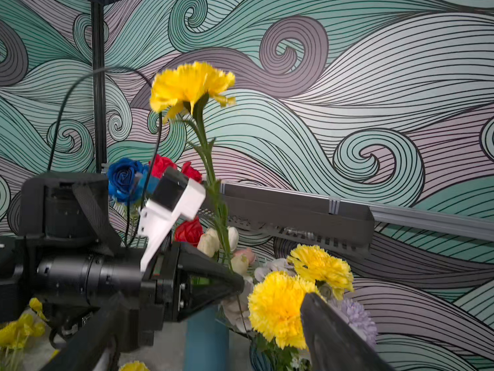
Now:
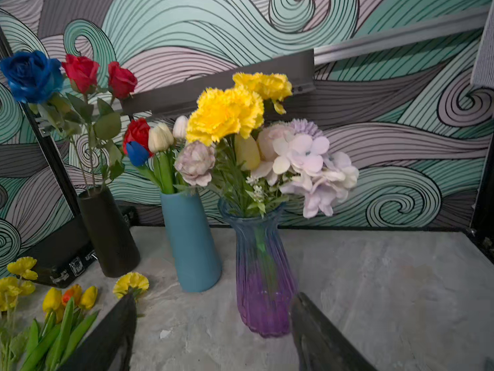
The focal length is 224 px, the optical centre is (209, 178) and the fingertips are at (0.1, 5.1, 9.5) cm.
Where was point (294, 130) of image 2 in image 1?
[346, 317]
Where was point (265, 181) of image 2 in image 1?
[307, 366]
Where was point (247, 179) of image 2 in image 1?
[293, 361]
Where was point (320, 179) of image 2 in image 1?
out of view
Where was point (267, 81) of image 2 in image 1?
[332, 276]
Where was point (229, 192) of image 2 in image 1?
[267, 352]
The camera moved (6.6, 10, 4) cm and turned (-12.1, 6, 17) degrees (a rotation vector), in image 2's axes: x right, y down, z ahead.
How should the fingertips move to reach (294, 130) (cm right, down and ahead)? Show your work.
In image 1: (346, 317)
Lens distortion: small, but non-square pixels can throw off triangulation
Estimated depth ≈ 26.7 cm
Right of the camera ≈ 10.1 cm
Down from the camera ≈ -5.4 cm
Offset = (right, down, depth) - fingertips = (10.1, -5.4, 26.7) - (0.1, 5.1, 9.5) = (10.0, -10.5, 17.2) cm
Between the fingers? no
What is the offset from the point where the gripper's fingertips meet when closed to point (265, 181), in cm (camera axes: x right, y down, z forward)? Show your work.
In image 1: (307, 366)
Lens distortion: small, but non-square pixels can throw off triangulation
Estimated depth ≈ 26.3 cm
Right of the camera = (x - centre x) × depth / focal length = (265 - 209) × 26.3 / 224 = 6.6 cm
Down from the camera = (y - centre y) × depth / focal length = (181 - 178) × 26.3 / 224 = 0.4 cm
Offset = (right, down, depth) - fingertips = (6.6, 0.4, 26.3) - (0.1, 5.1, 9.5) = (6.5, -4.7, 16.8) cm
Between the fingers? no
